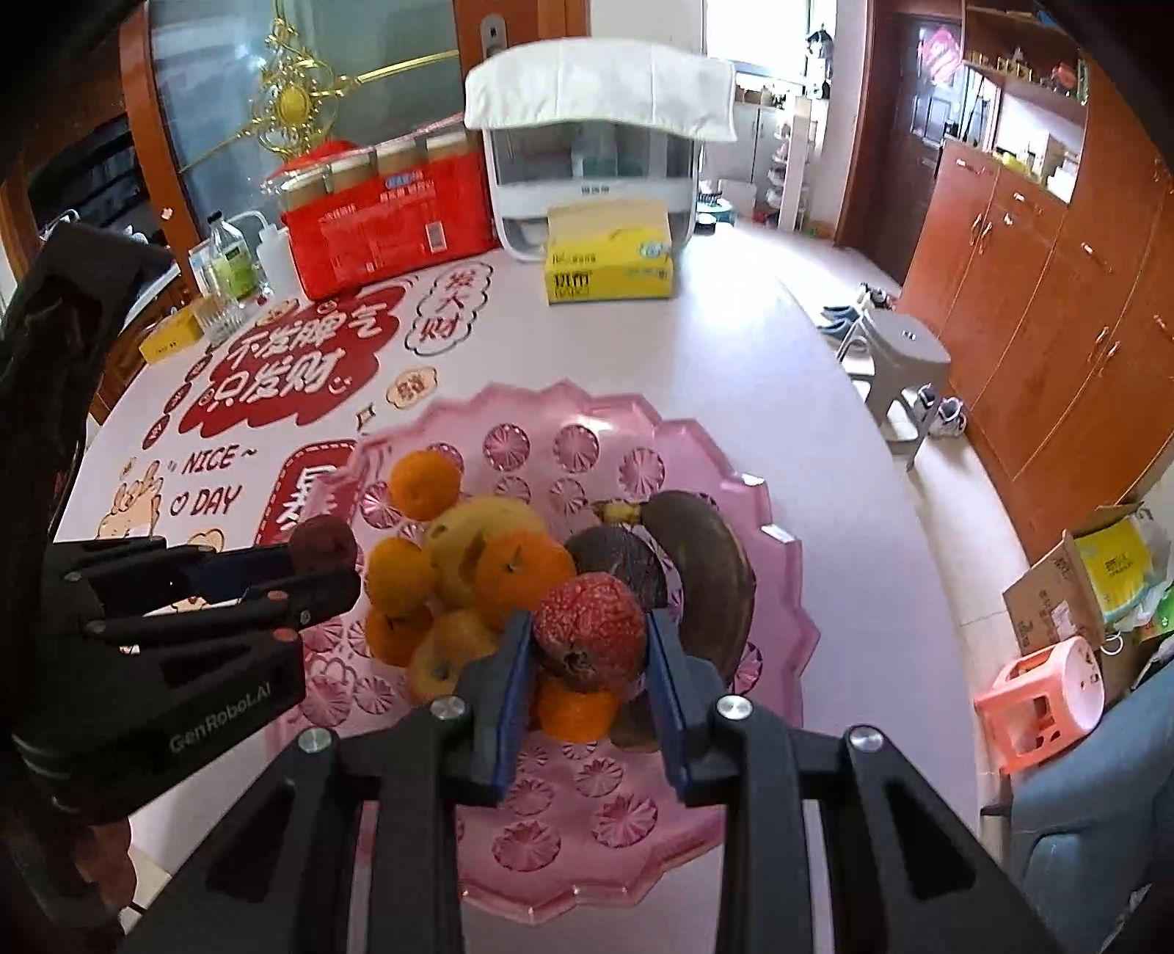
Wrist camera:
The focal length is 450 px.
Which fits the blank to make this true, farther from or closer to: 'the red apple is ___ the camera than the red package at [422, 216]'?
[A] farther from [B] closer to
B

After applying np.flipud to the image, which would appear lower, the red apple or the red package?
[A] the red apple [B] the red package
B

